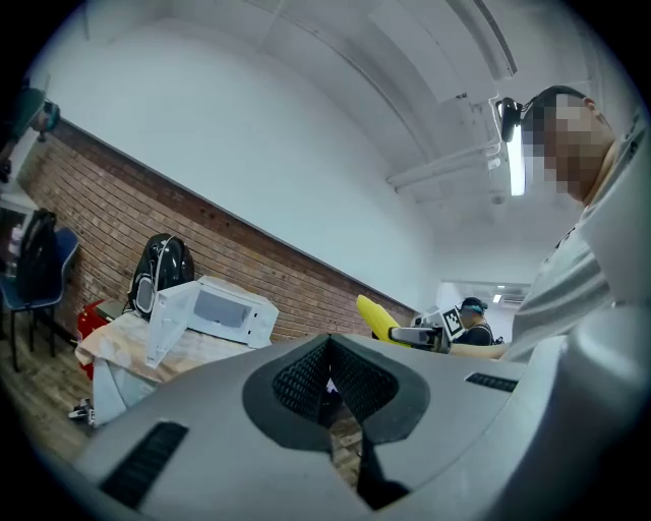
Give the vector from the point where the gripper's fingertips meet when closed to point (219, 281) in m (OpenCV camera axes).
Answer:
(-0.616, 0.068, 0.655)

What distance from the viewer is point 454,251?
233.7cm

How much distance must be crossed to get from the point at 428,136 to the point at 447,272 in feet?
7.124

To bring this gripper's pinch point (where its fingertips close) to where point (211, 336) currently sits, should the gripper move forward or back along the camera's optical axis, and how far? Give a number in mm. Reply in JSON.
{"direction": "forward", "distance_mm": 507}

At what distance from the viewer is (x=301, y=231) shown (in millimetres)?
1081

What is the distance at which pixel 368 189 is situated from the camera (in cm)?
149.8

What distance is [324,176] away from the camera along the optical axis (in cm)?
118.6

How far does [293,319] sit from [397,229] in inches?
61.63

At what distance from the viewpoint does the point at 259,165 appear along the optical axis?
882 millimetres

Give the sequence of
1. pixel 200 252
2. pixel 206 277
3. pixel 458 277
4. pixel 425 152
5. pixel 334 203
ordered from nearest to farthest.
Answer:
pixel 206 277 → pixel 200 252 → pixel 334 203 → pixel 425 152 → pixel 458 277

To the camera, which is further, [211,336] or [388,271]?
[388,271]

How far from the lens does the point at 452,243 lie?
7.888ft

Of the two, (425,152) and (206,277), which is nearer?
(206,277)

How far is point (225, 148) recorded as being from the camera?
0.740 meters

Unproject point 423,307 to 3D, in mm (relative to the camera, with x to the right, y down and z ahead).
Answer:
(1705, 843, 2384)

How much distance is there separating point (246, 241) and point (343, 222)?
0.787 metres

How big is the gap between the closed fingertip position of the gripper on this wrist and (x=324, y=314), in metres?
1.333

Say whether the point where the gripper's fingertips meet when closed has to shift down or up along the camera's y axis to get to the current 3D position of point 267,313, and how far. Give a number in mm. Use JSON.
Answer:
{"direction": "down", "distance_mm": 234}

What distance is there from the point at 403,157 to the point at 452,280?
2.137 metres

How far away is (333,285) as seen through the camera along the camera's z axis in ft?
4.627

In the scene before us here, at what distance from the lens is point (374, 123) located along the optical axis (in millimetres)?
1351

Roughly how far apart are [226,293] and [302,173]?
96.6cm

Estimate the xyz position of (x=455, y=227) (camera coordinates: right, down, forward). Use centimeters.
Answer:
(242.1, -61.4, 237.5)

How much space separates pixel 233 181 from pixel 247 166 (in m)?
0.144

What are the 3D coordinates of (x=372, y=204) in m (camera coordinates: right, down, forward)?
(0.487, -0.592, 1.535)

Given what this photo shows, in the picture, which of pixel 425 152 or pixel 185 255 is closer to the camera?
pixel 185 255

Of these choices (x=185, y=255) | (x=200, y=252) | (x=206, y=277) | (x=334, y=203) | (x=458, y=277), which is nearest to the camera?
(x=185, y=255)
